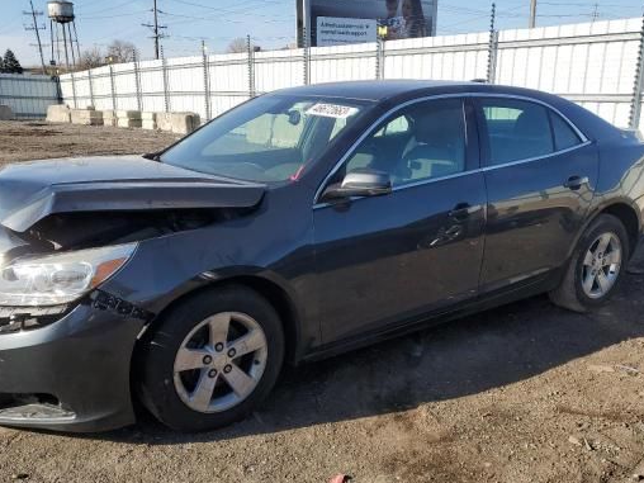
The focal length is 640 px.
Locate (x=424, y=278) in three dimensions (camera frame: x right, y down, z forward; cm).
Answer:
(59, 21, 374)

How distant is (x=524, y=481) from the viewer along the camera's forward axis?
285cm

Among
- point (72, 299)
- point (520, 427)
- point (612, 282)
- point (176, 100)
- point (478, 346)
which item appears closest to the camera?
point (72, 299)

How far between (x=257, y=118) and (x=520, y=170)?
1745 mm

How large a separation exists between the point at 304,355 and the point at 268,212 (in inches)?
31.6

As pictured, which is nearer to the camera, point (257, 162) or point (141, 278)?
point (141, 278)

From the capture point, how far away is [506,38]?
518 inches

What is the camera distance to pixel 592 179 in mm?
4646

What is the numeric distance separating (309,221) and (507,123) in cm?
184

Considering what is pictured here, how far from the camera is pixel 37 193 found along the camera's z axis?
2.89 metres

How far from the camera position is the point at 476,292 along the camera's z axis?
409 cm

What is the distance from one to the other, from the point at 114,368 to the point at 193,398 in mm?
433

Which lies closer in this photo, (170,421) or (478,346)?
(170,421)

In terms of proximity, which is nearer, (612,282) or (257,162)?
(257,162)

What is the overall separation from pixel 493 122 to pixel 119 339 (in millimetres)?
2747

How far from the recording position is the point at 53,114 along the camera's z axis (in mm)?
35311

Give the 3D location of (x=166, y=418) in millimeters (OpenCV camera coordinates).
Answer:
(-734, 839, 2966)

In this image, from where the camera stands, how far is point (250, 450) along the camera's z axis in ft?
9.87

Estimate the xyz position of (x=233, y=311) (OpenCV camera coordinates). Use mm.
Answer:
(-420, 333, 3022)

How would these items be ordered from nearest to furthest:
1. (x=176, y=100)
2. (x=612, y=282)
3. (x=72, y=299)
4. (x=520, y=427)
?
(x=72, y=299) < (x=520, y=427) < (x=612, y=282) < (x=176, y=100)

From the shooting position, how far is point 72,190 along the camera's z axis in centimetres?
279

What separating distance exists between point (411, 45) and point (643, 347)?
12512mm

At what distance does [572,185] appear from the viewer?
4491 millimetres
